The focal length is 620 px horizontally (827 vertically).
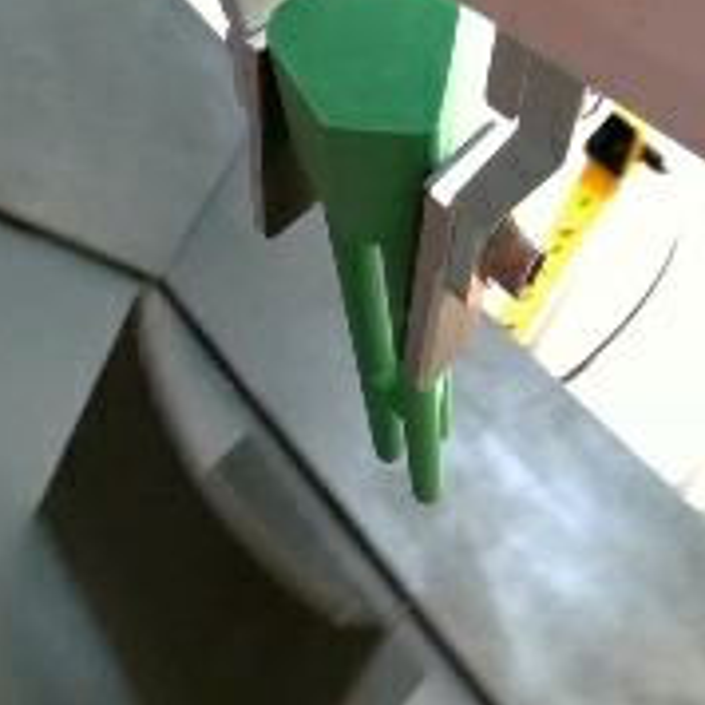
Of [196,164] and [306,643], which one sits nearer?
[306,643]

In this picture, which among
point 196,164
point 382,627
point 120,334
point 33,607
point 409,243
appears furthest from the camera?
point 196,164

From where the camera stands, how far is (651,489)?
449 mm

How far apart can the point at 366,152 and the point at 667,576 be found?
0.385 m

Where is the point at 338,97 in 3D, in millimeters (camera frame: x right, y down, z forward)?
(-3, -36, 119)

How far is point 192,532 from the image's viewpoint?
0.186m

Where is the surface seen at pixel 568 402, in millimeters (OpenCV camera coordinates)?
(165, 29, 483)

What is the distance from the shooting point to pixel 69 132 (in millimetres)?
428

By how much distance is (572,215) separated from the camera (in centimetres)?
55.9

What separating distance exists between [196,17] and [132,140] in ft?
0.440

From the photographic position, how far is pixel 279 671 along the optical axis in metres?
0.168

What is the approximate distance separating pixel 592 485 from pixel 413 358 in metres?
0.352

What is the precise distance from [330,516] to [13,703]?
0.880 ft

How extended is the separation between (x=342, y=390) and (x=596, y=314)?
268mm

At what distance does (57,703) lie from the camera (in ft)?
0.549

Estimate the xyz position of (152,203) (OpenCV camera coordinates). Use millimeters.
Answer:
(-162, -90, 498)

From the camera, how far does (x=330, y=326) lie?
1.628 ft

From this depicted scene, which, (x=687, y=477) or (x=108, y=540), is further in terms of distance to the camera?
(x=687, y=477)

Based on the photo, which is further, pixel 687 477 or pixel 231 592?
pixel 687 477

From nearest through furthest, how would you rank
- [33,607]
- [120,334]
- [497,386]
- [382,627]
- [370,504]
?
[382,627]
[33,607]
[120,334]
[370,504]
[497,386]

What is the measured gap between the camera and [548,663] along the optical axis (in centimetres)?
37.2

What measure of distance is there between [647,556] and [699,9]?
41.0cm

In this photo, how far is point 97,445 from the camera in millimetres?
208
